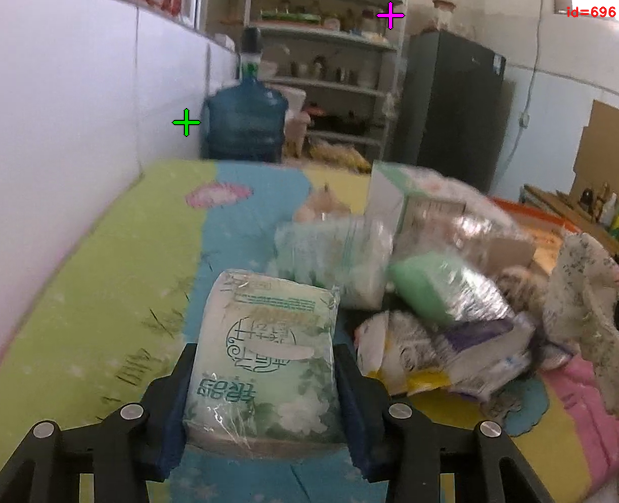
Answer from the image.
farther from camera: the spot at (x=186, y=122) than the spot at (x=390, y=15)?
no

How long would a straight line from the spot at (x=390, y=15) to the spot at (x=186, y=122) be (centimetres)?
Roughly 200.3 centimeters.

